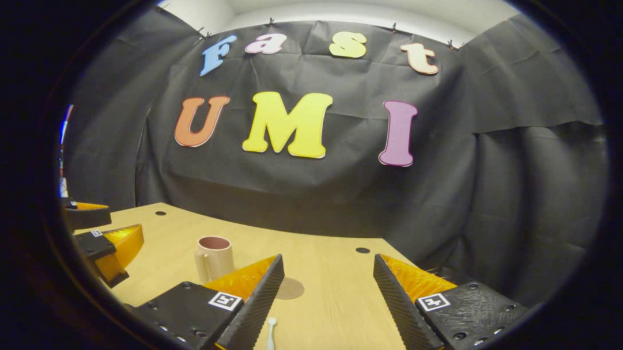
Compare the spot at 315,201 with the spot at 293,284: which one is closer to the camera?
spot at 293,284
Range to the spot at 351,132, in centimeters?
71.6
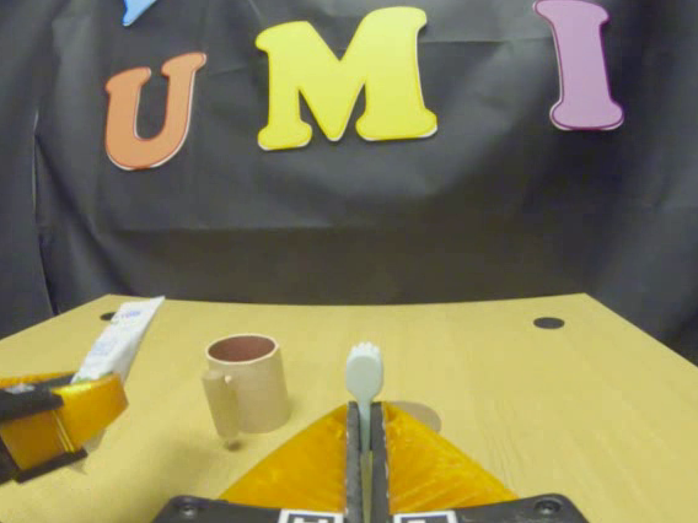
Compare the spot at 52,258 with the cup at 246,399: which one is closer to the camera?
cup at 246,399
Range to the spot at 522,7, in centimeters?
56.7
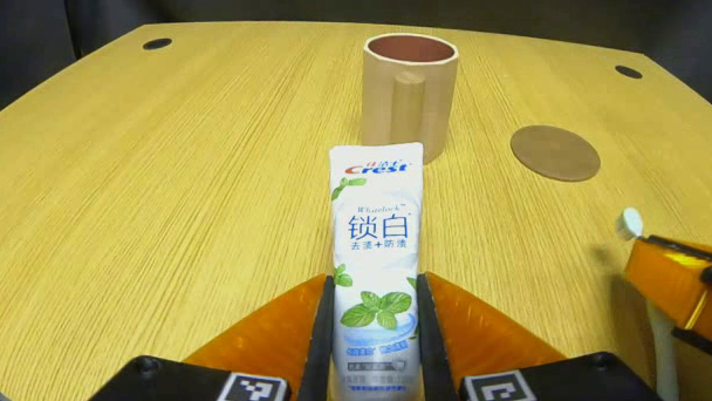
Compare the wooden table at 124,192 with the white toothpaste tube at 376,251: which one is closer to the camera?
white toothpaste tube
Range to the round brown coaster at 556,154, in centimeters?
31.3
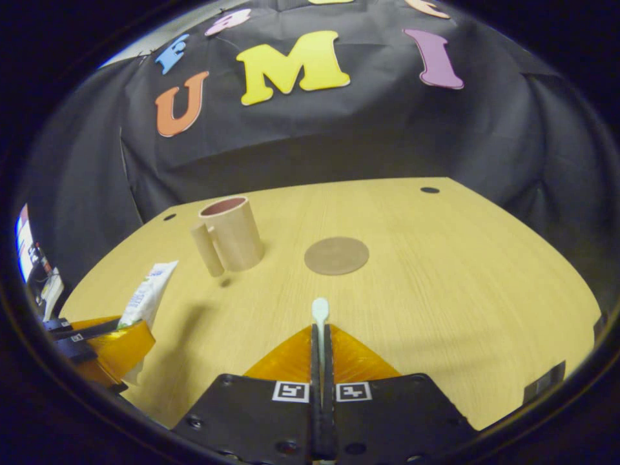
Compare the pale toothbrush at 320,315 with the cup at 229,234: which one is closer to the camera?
pale toothbrush
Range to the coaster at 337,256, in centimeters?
29.5
